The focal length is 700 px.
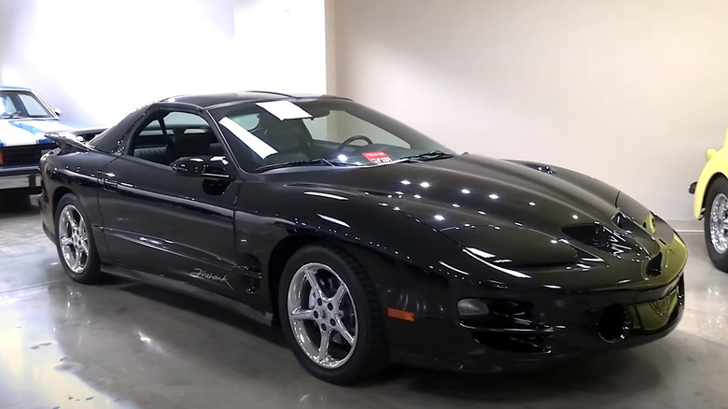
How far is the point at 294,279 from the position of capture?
2.95 m

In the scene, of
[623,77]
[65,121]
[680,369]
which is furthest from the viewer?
[65,121]

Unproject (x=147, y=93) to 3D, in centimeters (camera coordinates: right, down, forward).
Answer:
(-262, -134, 849)

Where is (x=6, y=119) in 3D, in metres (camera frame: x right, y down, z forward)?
(-3.73, -0.89, 7.30)

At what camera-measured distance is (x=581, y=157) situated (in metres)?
6.10

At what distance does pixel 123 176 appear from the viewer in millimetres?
3875

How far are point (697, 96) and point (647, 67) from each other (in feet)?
1.50

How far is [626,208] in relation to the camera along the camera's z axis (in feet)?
10.6

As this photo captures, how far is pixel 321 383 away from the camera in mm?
2896

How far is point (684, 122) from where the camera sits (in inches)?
226

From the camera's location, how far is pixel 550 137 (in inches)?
243

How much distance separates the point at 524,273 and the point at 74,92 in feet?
29.9

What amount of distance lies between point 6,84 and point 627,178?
10261 mm

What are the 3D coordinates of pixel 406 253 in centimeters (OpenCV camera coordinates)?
(15, 18, 256)

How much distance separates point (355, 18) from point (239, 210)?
4140 millimetres

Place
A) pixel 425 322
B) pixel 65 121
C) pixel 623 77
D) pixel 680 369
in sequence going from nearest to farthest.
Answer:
pixel 425 322 → pixel 680 369 → pixel 623 77 → pixel 65 121

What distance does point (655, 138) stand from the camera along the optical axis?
5844 mm

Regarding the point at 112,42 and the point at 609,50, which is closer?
the point at 609,50

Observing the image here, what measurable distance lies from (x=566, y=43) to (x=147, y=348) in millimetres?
4355

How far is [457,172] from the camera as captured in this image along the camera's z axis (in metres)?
3.21

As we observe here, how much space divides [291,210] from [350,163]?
51cm

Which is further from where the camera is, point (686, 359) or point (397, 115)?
point (397, 115)
